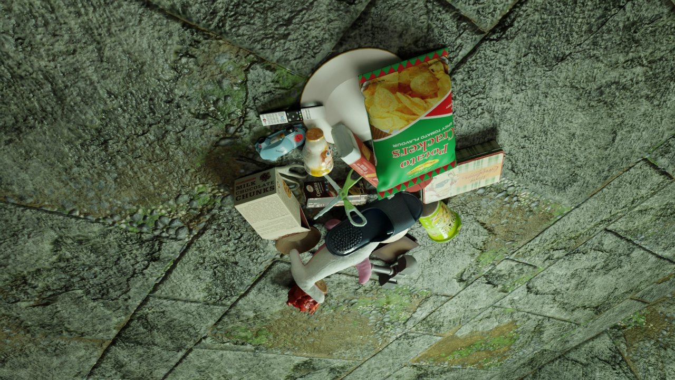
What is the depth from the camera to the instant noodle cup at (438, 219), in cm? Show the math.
Edge pixels: (419, 221), (461, 221)
True size across the view ≈ 10.8 cm
Size in the image = 461 − 419 = 42 px
Focal length ≈ 480 px
Depth = focal length × true size ÷ size in the image = 480 × 10.8 ÷ 42 = 123.4 cm
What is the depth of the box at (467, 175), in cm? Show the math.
Edge pixels: (420, 190), (502, 165)
True size across the view ≈ 20.6 cm
Size in the image = √((502 − 420)² + (190 − 165)²) = 86 px
Depth = focal length × true size ÷ size in the image = 480 × 20.6 ÷ 86 = 115.0 cm
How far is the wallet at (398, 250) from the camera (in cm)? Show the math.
Edge pixels: (373, 258), (415, 239)
True size across the view ≈ 13.4 cm
Size in the image = √((415 − 373)² + (258 − 239)²) = 46 px
Depth = focal length × true size ÷ size in the image = 480 × 13.4 ÷ 46 = 139.8 cm
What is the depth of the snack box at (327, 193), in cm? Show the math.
Edge pixels: (304, 195), (367, 191)
True size across the view ≈ 14.4 cm
Size in the image = √((367 − 304)² + (195 − 191)²) = 63 px
Depth = focal length × true size ÷ size in the image = 480 × 14.4 ÷ 63 = 109.7 cm
